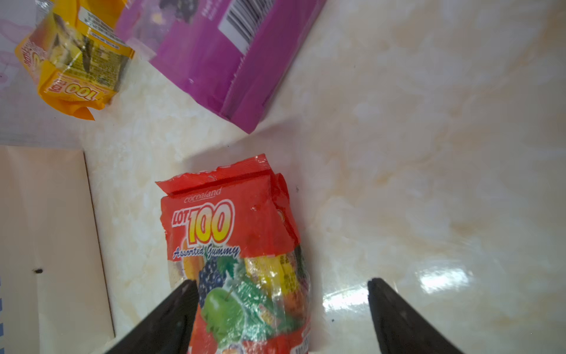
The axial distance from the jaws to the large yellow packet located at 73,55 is 8.0 inches.
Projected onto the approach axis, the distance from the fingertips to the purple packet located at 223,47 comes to 3.0 inches.
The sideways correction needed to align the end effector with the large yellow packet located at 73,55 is 9.3 inches left.
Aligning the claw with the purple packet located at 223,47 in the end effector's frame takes 1.3 inches left and 3.9 inches up.
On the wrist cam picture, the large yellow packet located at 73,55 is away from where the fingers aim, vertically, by 4.1 inches up.
